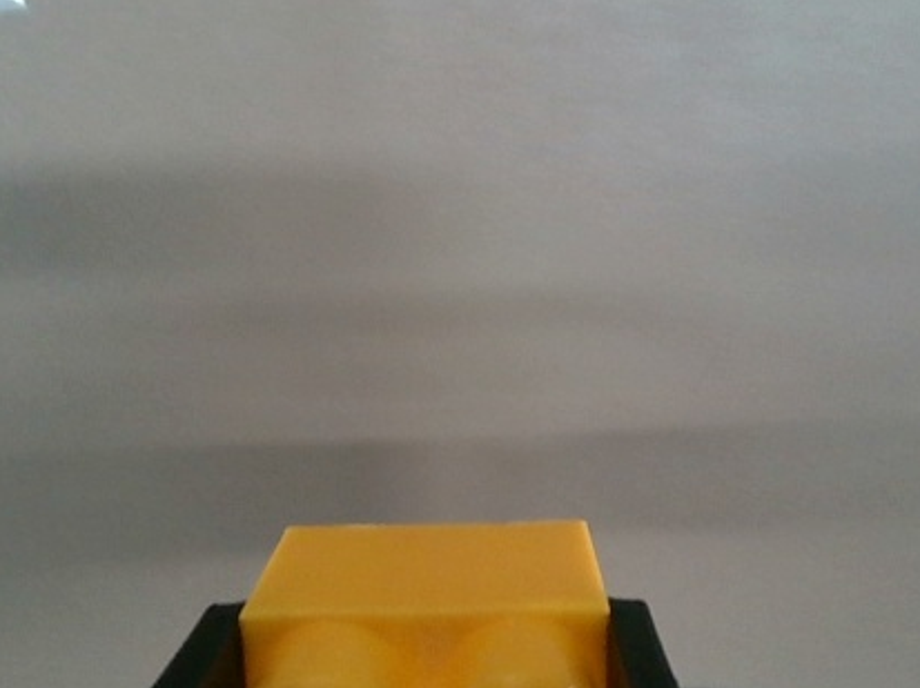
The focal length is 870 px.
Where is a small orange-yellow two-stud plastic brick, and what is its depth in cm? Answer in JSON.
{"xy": [410, 649], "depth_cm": 14.3}
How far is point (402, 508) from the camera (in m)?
0.264
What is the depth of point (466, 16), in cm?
23.4
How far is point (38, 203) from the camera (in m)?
0.237
